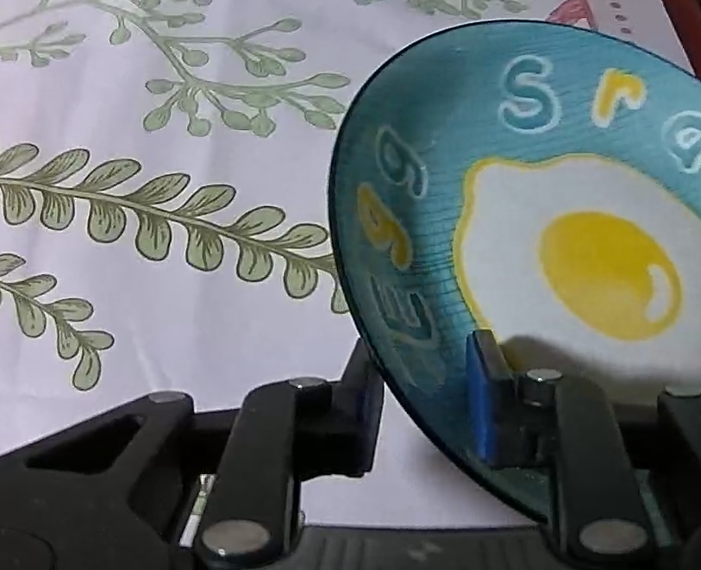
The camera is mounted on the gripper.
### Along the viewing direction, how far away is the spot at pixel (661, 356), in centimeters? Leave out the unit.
19.0

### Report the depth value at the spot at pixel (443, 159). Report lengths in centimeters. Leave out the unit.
21.3

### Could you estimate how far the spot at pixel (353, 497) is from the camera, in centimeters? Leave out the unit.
18.4

